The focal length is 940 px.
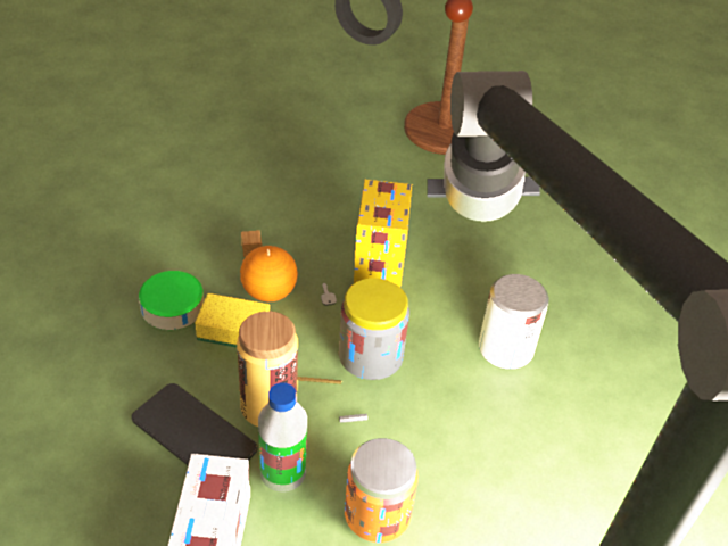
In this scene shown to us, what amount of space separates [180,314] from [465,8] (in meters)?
0.572

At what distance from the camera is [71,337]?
1.231 m

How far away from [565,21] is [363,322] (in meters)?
1.013

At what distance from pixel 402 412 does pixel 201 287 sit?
0.321 metres

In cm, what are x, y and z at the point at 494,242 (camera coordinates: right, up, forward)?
(19.5, 4.5, 140.5)

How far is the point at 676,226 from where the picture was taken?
531mm

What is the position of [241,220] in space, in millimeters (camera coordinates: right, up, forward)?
(-184, 80, 1409)

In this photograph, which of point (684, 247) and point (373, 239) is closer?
point (684, 247)

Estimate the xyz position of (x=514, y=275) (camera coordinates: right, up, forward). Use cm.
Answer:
(19.3, -0.4, 120.3)

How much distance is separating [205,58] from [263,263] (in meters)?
0.614

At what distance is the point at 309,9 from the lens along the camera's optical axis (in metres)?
1.848

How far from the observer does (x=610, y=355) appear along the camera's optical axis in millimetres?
1263

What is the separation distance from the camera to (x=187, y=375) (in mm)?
1197

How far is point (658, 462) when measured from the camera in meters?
0.533

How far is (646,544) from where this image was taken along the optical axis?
57.8 cm

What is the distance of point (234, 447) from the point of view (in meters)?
1.116

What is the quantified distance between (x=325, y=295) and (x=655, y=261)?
0.819 meters

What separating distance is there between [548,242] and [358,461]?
0.558 m

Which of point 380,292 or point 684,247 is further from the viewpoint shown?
point 380,292

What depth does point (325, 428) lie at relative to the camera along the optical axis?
3.784ft
